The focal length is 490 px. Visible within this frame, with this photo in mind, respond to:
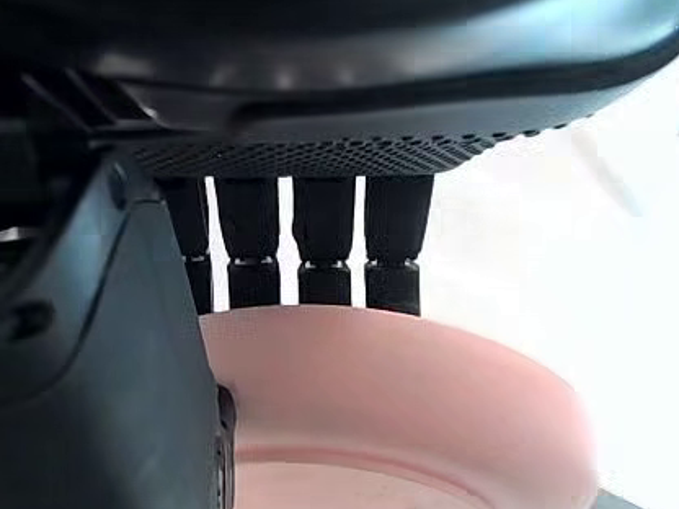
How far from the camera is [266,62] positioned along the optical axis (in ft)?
0.175

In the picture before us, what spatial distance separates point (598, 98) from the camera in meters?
0.070

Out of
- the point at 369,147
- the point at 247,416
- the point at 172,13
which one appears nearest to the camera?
the point at 172,13

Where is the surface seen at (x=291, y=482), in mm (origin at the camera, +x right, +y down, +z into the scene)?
(-13, 59, 132)

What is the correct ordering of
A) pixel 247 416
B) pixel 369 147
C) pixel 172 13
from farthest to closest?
pixel 247 416 → pixel 369 147 → pixel 172 13

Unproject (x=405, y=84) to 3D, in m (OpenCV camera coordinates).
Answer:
(0.008, -0.021, 0.059)

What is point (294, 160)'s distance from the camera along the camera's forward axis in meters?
0.087

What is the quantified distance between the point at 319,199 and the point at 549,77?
63 mm

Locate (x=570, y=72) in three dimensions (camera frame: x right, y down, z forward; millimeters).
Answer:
(29, -23, 64)

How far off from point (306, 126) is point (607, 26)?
3.8 cm

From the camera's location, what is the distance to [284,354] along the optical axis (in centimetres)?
11.0

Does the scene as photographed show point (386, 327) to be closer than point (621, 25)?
No

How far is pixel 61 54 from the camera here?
48mm

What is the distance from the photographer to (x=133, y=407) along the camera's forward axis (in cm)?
6.0

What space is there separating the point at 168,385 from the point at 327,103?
43 millimetres

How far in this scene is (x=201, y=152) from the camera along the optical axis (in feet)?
0.258

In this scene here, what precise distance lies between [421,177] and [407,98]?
46 mm

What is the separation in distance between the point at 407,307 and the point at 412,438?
32mm

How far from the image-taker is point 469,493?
4.83 inches

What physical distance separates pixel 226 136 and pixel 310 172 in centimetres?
3.2

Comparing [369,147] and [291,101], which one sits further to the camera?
[369,147]

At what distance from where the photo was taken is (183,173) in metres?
0.087
